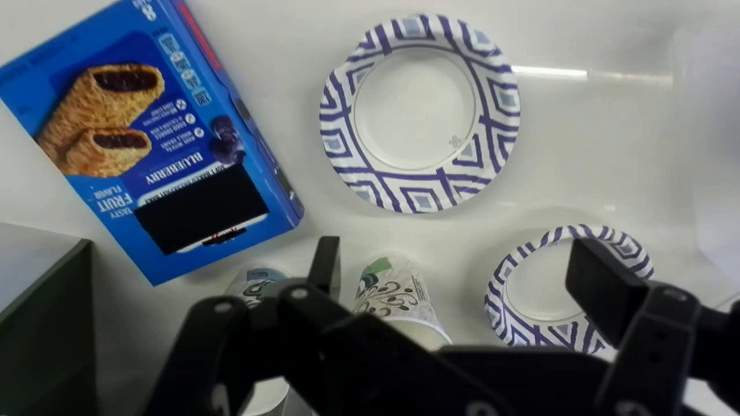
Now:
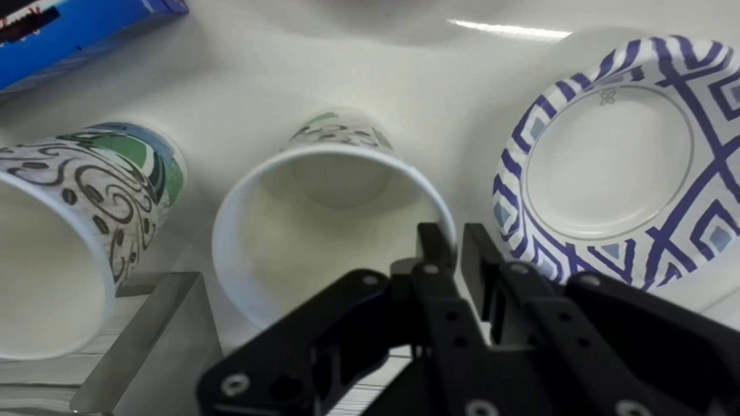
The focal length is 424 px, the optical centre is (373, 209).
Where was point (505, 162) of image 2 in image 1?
[490, 289]
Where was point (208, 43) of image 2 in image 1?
[313, 222]
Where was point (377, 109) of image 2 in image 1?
[412, 252]
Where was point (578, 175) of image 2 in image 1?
[539, 285]
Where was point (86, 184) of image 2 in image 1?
hidden
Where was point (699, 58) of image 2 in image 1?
[597, 236]
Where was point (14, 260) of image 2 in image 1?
hidden
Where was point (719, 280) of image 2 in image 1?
hidden
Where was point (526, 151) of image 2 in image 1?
[502, 283]
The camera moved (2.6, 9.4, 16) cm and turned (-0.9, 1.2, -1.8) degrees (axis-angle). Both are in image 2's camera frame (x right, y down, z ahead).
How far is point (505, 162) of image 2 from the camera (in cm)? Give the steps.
Match in image 1: (490, 289)
Lens distortion: small
Without the rotation = (490, 289) rotated by (0.9, -1.2, 1.8) degrees = (478, 285)
Parallax in y = 285 - 162 = 123 px
Pixels from centre = 285 - 209 = 76 px
Depth = (focal length · move down - pixels from centre · move ahead) / parallax = (424 · 9.4 - 76 · 16) / 123 = (3985.6 - 1216) / 123 = 2769.6 / 123 = 22.5 cm
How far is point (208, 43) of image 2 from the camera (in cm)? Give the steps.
Match in image 1: (313, 222)
Lens distortion: small
Without the rotation = (313, 222) rotated by (0.9, -1.2, 1.8) degrees = (304, 213)
Parallax in y = 213 - 43 = 170 px
Pixels from centre = 213 - 209 = 4 px
Depth = (focal length · move down - pixels from centre · move ahead) / parallax = (424 · 9.4 - 4 · 16) / 170 = (3985.6 - 64) / 170 = 3921.6 / 170 = 23.1 cm
